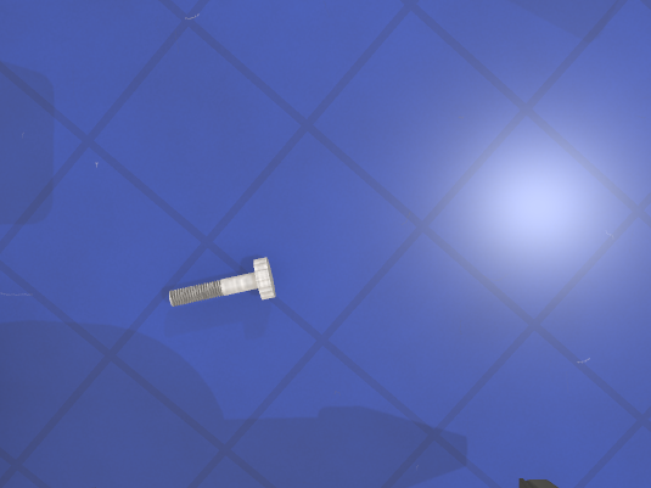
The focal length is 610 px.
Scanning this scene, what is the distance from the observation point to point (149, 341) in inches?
7.27

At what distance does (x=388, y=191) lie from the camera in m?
0.183

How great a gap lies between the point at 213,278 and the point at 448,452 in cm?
9.0

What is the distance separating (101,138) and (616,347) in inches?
6.60

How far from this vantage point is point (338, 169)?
0.597ft

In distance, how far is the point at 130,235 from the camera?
0.595ft

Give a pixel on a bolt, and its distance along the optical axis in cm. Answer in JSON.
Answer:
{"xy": [229, 286], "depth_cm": 17.6}

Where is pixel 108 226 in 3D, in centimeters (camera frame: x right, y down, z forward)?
(-6.5, -0.5, 18.1)

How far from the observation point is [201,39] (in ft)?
0.580

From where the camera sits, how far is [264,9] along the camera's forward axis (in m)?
0.177

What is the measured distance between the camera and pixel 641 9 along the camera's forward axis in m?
0.181

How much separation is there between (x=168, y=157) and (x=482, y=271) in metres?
0.100

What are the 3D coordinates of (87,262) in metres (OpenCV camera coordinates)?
(-0.072, 0.005, 0.182)

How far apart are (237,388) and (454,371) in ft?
0.219

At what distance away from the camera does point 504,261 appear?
18.7cm
